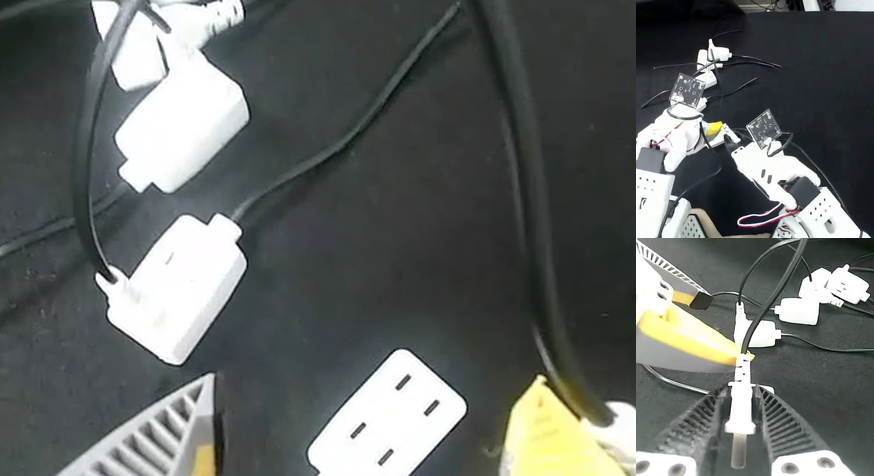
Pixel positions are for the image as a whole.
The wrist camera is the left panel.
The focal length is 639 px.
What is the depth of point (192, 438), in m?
0.111
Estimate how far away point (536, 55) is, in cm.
25.7
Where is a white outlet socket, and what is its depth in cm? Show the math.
Location: (385, 410)
Edges: (343, 406), (412, 471)
Span in the image = sqrt((412 - 343)^2 + (471 - 406)^2) = 95 px
Physical span ≈ 3.0 cm
Depth = focal length * physical span / span in the image = 639 * 3.0 / 95 = 20.2 cm
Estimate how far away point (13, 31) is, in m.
0.294
